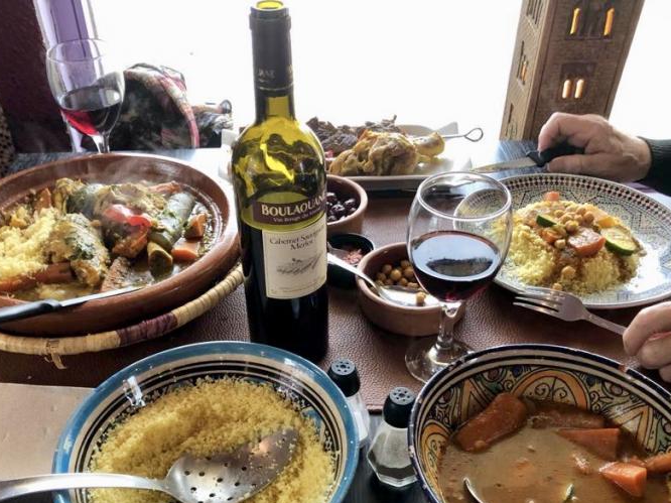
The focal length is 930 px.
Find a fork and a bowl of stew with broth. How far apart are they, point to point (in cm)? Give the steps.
Fork: at (562, 306), depth ≈ 81.4 cm
Bowl of stew with broth: at (565, 465), depth ≈ 66.5 cm
Offset in the image plane ≈ 12.1 cm
Depth offset = 81.4 - 66.5 = 14.9 cm
Total distance = √(offset in the image plane² + depth offset²) = √(12.1² + 14.9²) = 19.2 cm
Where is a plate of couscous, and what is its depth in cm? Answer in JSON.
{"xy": [205, 426], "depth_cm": 69.6}
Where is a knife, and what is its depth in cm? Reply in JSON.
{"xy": [532, 158], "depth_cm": 104.4}
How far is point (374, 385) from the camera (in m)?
0.764
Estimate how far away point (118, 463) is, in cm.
65.8
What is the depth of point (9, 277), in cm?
82.7
